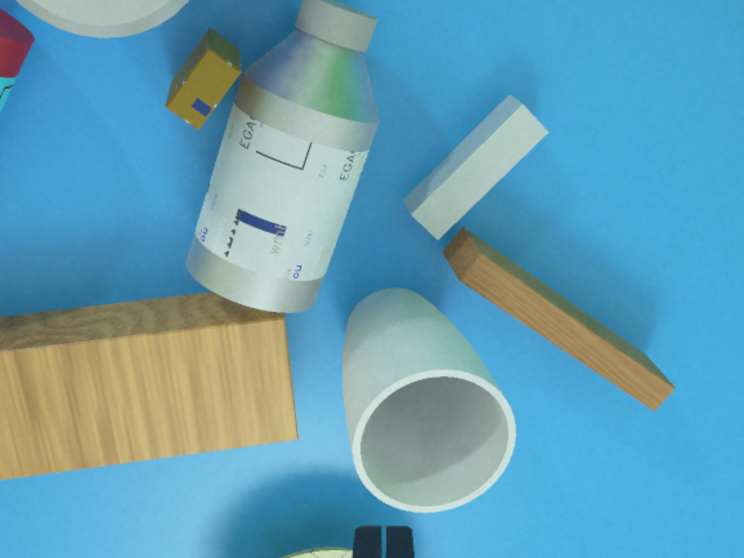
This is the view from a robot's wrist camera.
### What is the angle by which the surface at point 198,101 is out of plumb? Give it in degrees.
90

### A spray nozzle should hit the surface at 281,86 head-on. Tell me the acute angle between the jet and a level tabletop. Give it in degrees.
43

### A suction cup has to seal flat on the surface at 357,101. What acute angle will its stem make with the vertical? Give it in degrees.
48

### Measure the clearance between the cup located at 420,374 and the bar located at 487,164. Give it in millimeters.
29

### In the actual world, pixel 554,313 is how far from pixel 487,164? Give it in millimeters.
75

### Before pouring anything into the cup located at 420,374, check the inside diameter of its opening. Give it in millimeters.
59

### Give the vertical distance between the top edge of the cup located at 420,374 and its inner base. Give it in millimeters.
101

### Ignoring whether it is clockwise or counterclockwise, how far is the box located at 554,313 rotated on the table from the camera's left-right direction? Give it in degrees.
37

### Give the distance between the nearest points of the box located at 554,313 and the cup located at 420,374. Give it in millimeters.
17

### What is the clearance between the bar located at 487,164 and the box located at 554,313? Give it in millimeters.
12

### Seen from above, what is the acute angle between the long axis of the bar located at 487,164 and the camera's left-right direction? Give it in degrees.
45

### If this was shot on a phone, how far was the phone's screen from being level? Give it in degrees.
24

